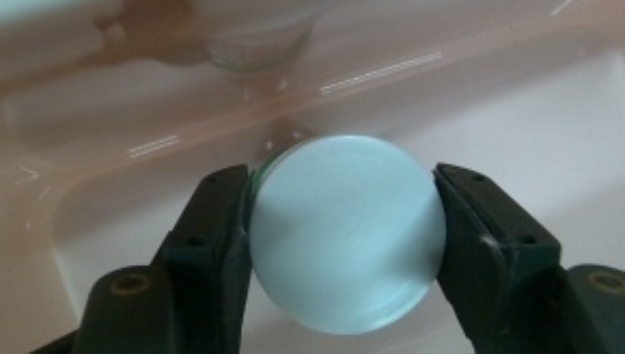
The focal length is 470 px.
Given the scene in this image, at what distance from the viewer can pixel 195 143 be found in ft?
0.483

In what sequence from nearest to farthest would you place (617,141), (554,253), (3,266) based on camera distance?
(554,253)
(3,266)
(617,141)

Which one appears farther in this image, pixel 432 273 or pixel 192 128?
pixel 192 128

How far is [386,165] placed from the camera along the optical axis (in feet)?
0.292

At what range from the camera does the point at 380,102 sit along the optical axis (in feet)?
0.509

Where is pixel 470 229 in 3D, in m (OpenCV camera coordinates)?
(0.028, 0.009, 0.082)

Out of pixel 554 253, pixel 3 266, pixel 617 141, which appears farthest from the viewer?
pixel 617 141

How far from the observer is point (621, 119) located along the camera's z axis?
16.9 centimetres

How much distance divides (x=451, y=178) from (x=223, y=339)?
5.4 cm

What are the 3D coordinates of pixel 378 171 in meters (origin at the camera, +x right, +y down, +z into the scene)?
(0.012, -0.001, 0.089)

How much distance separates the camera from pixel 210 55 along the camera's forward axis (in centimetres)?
14.3

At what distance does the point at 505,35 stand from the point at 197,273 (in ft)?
0.446

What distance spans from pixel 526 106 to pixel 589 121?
2.4 cm

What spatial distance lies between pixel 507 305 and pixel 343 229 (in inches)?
1.19

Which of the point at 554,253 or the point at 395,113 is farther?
the point at 395,113

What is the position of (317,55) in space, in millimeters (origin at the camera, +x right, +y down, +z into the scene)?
(2, -39, 149)

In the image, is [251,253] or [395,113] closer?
[251,253]

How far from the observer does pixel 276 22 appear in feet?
0.476

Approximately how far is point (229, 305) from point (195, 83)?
8.7 cm

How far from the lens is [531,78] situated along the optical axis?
0.162 meters

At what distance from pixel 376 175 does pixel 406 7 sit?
8.5 cm

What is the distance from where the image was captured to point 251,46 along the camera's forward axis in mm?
145

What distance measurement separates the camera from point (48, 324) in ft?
0.482
